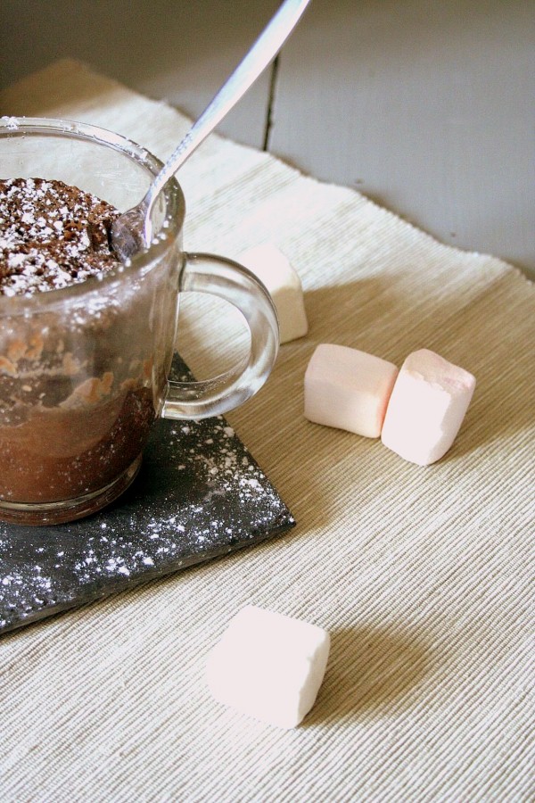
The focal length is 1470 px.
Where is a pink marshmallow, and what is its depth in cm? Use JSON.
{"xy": [426, 407], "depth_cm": 44.5}
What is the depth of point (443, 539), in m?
0.434
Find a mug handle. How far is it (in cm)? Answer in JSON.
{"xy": [260, 339], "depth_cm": 40.7}
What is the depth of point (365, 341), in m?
0.498
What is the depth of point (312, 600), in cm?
41.4
